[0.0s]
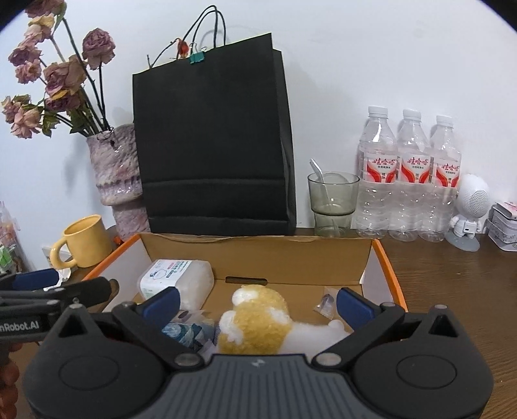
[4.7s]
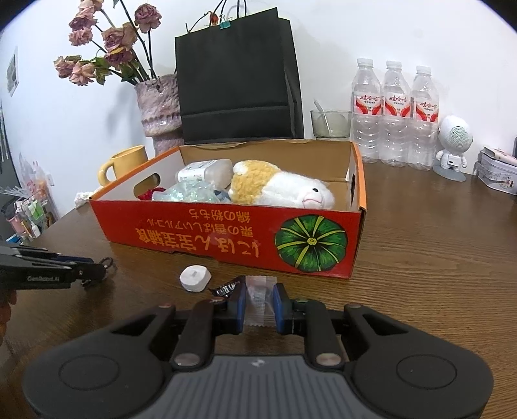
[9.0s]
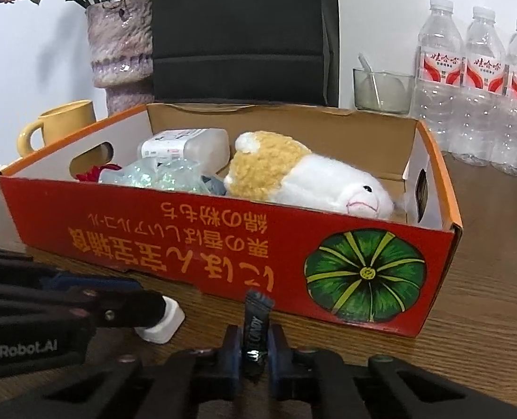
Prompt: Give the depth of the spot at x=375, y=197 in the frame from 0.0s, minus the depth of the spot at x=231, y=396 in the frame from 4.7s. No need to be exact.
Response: 31 cm

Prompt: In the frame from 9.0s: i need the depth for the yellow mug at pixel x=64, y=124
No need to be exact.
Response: 47 cm

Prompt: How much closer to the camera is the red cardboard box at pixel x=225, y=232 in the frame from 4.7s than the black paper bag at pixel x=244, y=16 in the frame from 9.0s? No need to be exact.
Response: 19 cm

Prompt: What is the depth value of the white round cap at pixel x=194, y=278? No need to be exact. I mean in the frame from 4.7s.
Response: 21 cm

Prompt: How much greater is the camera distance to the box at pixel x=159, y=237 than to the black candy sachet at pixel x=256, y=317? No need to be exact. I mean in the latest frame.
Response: 6 cm

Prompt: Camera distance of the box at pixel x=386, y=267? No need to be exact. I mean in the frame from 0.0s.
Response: 21 cm

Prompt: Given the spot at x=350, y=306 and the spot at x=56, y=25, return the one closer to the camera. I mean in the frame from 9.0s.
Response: The spot at x=350, y=306

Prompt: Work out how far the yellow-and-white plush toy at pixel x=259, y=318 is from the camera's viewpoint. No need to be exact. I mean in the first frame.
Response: 17 cm

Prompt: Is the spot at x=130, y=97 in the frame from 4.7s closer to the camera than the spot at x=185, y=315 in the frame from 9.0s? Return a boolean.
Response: False

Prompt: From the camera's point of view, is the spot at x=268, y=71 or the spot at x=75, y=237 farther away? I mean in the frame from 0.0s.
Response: The spot at x=75, y=237

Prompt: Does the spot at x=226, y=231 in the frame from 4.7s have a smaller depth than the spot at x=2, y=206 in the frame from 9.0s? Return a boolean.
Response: True

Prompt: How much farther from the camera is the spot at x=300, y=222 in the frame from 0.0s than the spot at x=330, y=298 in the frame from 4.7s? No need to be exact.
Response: 27 cm

